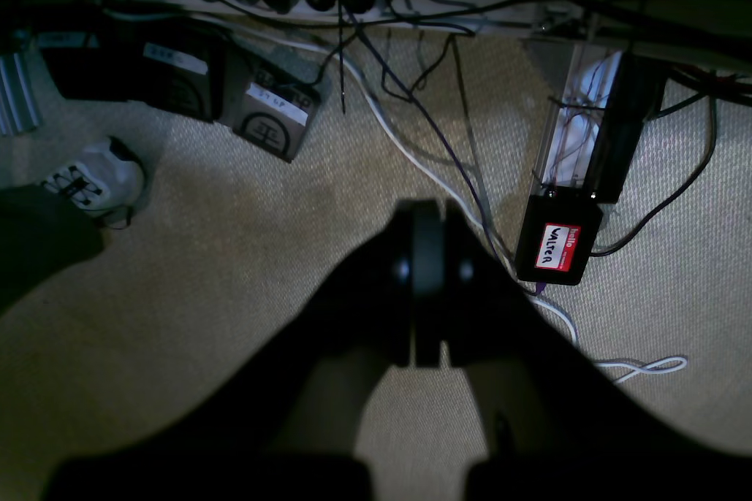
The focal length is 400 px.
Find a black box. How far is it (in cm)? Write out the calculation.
Position in the image: (557, 241)
Edge pixels: (521, 228), (592, 246)
Size in pixels = sqrt((592 - 521)**2 + (246 - 228)**2) = 73 px
Actual size ~ 8.7 cm
Distance = focal length * actual size / size in pixels = 400 * 8.7 / 73 = 47.7 cm
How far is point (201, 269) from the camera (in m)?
0.58
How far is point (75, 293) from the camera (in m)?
0.64
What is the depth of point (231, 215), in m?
0.53
